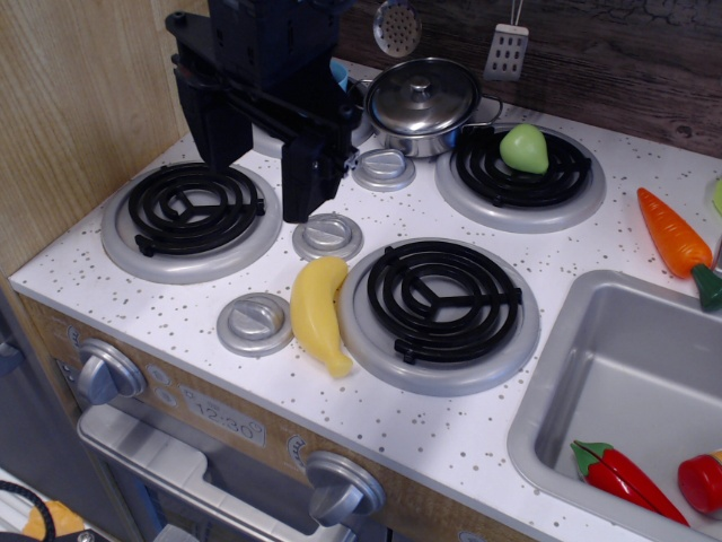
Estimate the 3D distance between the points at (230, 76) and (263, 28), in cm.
3.1
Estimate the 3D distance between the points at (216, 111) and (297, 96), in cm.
6.7
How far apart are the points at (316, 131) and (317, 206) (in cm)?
5.3
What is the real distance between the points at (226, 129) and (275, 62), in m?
0.071
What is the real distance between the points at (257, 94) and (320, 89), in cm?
2.5
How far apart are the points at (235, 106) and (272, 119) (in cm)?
2.3
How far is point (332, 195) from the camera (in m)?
0.315
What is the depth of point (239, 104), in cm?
29.4
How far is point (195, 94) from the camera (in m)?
0.295
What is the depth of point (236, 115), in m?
0.325
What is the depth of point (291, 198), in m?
0.294
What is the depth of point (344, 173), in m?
0.277
